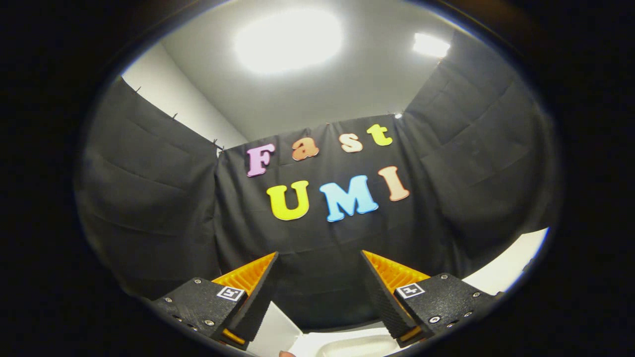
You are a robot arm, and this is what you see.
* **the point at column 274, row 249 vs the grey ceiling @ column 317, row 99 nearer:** The point at column 274, row 249
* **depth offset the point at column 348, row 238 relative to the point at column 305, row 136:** -475 millimetres
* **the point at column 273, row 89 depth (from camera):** 2091 millimetres
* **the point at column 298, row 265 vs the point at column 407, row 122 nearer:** The point at column 298, row 265
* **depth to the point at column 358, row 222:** 1004 millimetres
